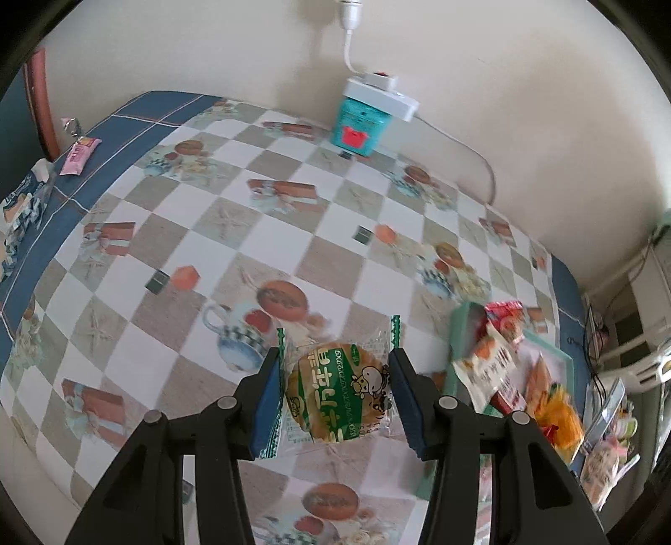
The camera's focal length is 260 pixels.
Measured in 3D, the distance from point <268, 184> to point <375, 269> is 18.3 centimetres.
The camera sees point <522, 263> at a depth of 40.7 centimetres.
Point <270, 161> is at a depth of 34.1 centimetres.
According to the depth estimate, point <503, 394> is 23.6 centimetres from the camera.
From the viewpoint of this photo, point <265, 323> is 23.8 centimetres away.
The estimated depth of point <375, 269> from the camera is 30.0 centimetres.
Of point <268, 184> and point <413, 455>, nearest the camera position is point <413, 455>.
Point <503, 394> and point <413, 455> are 12.9 centimetres apart.
